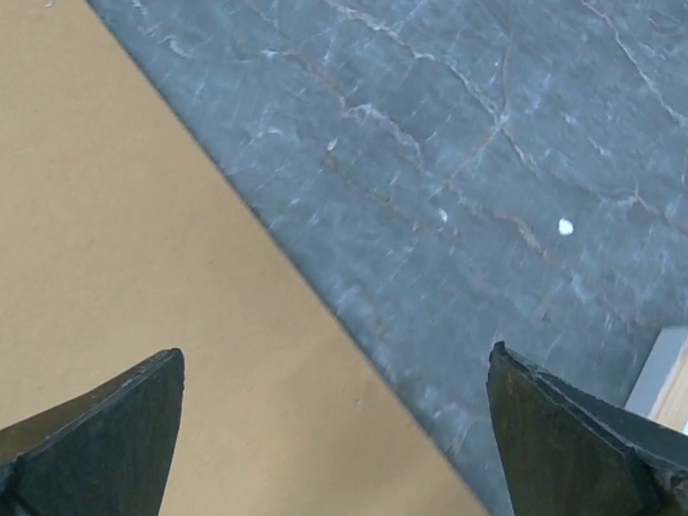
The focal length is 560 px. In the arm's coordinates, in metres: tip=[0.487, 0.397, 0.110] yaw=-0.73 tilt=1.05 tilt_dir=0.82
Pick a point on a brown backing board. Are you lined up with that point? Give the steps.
Brown backing board: pixel (34, 244)
Spot straight below the gripper: (328, 370)
Error right in the image ~ -0.132 m
Error up in the image ~ 0.054 m
Image right, in the arm's axes = (cos(yaw), sin(yaw)) = (cos(-0.73), sin(-0.73)) = (0.745, -0.667)
Image up, in the arm's axes = (-sin(yaw), cos(yaw)) = (0.667, 0.745)
Move = error right * image right + error up * image up = -0.132 * (0.745, -0.667) + 0.054 * (0.667, 0.745) = (-0.062, 0.128) m
New position = tip + move = (0.487, 0.397) + (-0.062, 0.128) = (0.425, 0.525) m
Length of the move = sqrt((-0.062)**2 + 0.128**2) = 0.142 m
Lined up (within 0.02 m)? 0.142 >= 0.02, so no
